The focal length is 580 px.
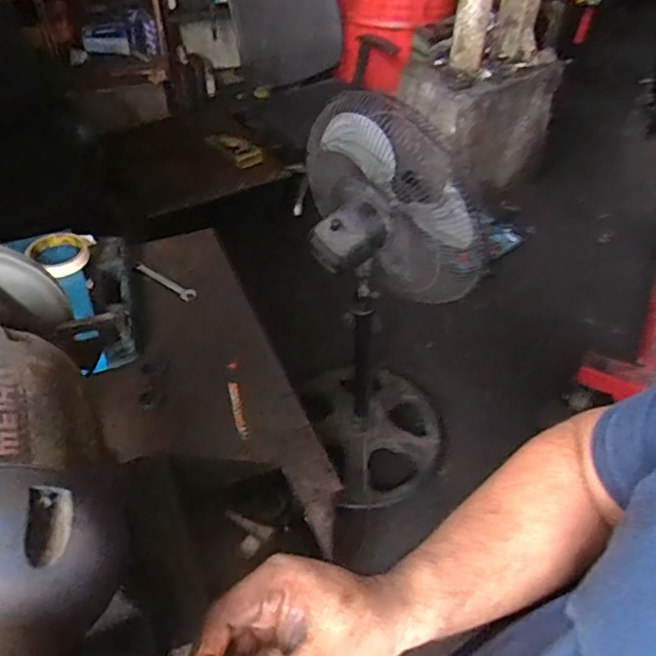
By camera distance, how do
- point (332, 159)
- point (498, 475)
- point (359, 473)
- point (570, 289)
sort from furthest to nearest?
point (570, 289) → point (359, 473) → point (332, 159) → point (498, 475)

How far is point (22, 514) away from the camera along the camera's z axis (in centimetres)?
24.5

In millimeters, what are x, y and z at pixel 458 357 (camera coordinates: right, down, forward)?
(489, 112, 2177)

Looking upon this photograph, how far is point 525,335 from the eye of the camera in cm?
220.2

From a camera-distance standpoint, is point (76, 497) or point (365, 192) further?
point (365, 192)

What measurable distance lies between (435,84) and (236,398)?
6.168 feet

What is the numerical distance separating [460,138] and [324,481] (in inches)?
72.52

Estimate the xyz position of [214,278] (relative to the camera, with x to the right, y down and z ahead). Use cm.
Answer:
(-22.5, -9.7, 114.9)

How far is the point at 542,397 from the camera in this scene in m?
2.159

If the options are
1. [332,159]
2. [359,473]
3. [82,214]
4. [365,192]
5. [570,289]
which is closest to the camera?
[365,192]

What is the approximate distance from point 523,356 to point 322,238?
1.309m

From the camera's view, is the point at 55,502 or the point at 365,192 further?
the point at 365,192

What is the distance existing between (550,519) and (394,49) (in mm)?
2461

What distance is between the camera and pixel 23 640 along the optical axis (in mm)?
244

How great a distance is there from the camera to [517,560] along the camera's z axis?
0.390 metres

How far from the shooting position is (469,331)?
2.179 m

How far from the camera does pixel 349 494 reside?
1597 millimetres

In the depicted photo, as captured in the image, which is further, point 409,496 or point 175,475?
point 409,496

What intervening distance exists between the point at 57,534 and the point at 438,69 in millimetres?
2383

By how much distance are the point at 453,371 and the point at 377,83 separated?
1425mm

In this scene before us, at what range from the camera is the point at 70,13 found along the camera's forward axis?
7.564 ft

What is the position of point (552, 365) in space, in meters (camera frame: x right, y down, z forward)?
(0.839, 0.139, 2.174)

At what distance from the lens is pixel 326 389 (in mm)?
1857
